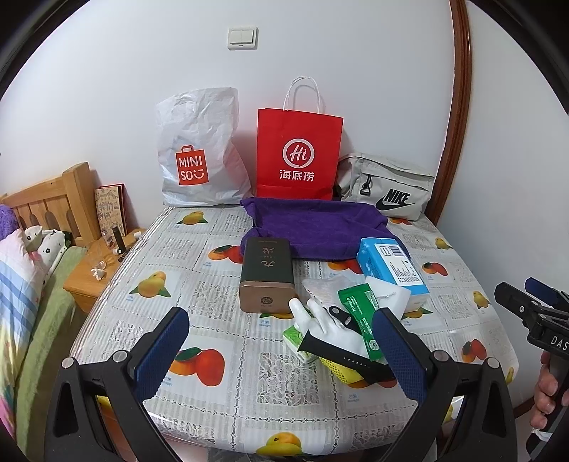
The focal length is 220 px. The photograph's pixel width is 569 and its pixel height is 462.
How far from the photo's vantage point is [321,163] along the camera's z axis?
0.567m

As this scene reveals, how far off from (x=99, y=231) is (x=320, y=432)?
1.020 metres

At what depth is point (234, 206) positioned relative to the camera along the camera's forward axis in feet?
1.971

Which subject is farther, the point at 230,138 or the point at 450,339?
the point at 230,138

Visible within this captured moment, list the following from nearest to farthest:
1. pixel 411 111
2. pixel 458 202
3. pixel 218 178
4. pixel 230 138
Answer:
pixel 230 138 < pixel 218 178 < pixel 411 111 < pixel 458 202

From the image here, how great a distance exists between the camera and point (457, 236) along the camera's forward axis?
2.105 ft

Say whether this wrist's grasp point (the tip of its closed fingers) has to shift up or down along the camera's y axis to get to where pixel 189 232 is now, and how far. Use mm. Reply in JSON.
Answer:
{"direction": "up", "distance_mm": 70}

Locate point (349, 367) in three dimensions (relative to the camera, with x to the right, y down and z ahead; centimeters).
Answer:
(8.7, 15.3, 23.7)

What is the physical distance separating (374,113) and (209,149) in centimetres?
53.9

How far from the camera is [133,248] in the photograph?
42.3cm

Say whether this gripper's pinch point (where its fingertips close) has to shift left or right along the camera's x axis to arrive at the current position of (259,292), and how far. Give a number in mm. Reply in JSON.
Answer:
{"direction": "left", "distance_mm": 30}

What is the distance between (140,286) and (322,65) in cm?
75.4

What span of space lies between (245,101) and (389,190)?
517 millimetres

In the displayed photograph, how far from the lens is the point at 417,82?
490mm

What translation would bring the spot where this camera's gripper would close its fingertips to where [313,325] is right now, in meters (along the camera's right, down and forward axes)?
(0.041, 0.066, 0.135)

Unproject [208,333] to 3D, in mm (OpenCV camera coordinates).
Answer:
(-105, 126, 288)

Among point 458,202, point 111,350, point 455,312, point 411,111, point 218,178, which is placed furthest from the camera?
point 458,202

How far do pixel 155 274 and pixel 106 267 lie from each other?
0.420 meters

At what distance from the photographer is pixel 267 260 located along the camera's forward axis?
0.342 m

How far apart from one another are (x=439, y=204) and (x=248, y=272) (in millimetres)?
849

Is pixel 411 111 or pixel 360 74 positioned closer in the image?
pixel 360 74

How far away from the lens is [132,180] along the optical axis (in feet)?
2.220

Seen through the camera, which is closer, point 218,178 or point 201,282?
point 201,282

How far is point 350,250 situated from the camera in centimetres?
43.8

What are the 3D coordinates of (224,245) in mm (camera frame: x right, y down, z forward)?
(-122, -3, 458)

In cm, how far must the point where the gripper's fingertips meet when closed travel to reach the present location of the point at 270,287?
17.2

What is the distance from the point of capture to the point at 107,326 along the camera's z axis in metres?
0.258
